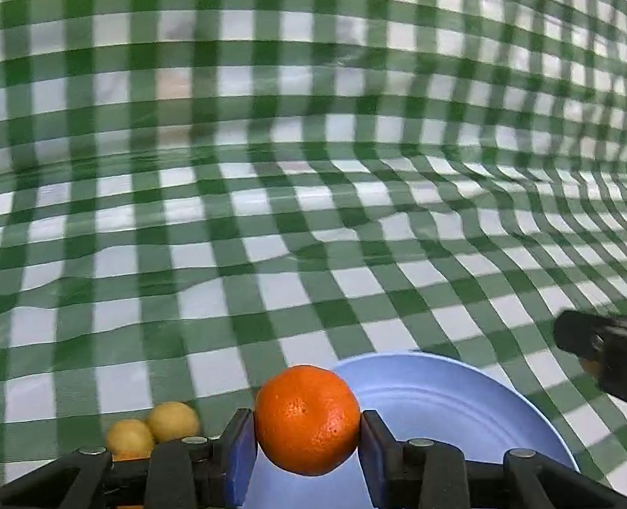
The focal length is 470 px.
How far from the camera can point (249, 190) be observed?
43.2 centimetres

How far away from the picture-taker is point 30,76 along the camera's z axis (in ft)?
1.17

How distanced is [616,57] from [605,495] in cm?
77.6

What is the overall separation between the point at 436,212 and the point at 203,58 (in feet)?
0.90

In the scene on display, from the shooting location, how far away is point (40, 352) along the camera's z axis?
0.26 meters

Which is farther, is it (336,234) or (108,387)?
(336,234)

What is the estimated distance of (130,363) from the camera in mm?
272

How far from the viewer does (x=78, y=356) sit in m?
0.27

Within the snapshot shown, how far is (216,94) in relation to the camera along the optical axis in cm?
44.2

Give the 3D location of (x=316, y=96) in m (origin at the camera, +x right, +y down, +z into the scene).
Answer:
(0.003, -0.170, 0.481)

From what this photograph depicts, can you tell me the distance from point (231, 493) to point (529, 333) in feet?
1.07

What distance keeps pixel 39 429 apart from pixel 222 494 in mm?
194

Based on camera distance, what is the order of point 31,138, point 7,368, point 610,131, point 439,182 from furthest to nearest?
1. point 610,131
2. point 439,182
3. point 31,138
4. point 7,368

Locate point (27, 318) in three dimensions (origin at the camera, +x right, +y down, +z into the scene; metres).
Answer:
(-0.198, 0.039, 0.277)

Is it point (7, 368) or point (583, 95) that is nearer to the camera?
point (7, 368)

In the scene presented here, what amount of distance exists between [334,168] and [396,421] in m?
0.30

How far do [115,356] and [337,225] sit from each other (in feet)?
0.74

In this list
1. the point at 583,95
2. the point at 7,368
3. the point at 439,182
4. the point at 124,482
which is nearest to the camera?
the point at 124,482

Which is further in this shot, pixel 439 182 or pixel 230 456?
pixel 439 182

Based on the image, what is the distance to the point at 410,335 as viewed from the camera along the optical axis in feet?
1.08

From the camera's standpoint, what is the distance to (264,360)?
0.29 metres

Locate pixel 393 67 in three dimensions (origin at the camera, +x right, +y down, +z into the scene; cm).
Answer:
(9.0, -21.3, 49.3)

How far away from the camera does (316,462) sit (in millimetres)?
130
